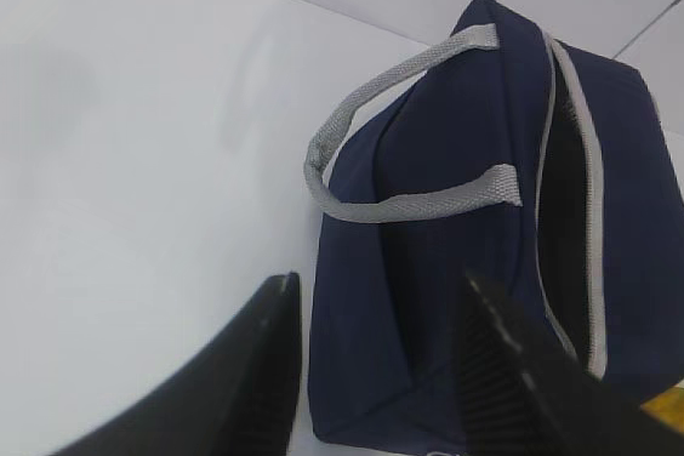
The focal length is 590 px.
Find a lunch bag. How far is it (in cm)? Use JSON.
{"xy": [466, 252], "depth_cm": 27.4}
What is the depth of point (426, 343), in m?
0.28
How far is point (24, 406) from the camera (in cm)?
31.6
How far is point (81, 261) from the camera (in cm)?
36.6
